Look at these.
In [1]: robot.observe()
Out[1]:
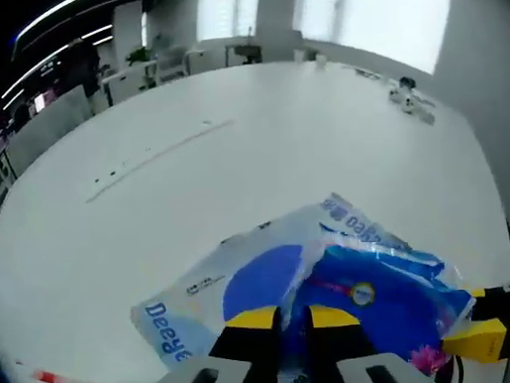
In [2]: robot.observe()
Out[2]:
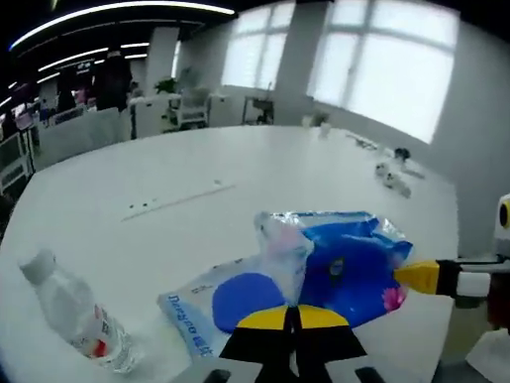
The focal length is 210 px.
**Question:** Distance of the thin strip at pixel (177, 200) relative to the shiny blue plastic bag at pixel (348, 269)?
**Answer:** 402mm

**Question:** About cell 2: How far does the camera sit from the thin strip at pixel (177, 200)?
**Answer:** 452mm

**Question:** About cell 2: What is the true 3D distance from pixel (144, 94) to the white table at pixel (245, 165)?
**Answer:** 4990mm

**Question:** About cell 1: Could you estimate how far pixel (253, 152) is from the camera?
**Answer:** 303mm

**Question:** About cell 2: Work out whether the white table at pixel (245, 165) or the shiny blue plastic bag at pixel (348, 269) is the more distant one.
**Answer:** the white table

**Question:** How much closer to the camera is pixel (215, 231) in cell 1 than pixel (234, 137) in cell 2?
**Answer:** 744mm

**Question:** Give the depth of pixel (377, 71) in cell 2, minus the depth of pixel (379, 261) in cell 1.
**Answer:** 1662mm

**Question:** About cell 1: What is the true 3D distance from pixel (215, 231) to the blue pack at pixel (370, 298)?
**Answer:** 149mm

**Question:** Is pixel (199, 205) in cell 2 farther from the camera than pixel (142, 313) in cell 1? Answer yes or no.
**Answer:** yes

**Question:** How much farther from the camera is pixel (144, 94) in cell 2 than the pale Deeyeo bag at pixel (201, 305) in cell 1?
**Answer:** 4053mm

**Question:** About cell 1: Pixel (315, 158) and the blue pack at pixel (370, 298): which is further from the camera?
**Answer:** pixel (315, 158)

